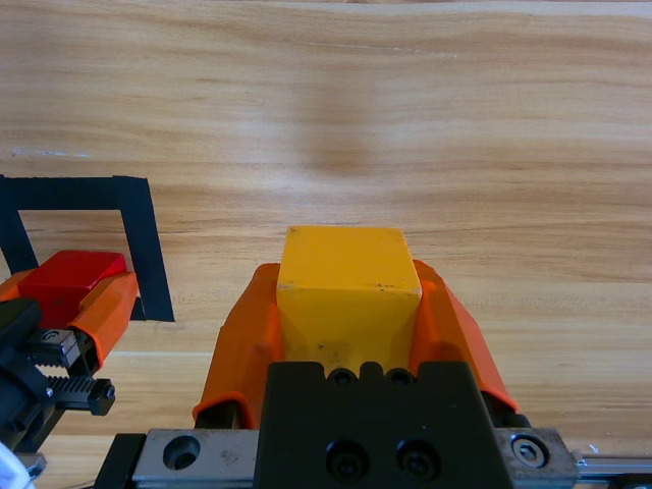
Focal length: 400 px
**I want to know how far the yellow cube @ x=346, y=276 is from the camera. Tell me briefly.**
12 cm, roughly.

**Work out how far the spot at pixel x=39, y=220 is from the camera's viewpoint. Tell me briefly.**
Estimated at 24 cm.

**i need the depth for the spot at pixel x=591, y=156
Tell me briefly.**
Somewhere near 22 cm.

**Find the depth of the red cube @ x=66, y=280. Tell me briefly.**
I'd estimate 22 cm.

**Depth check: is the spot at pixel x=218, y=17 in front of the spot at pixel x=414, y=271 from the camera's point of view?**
no

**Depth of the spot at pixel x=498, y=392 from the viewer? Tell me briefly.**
About 9 cm.

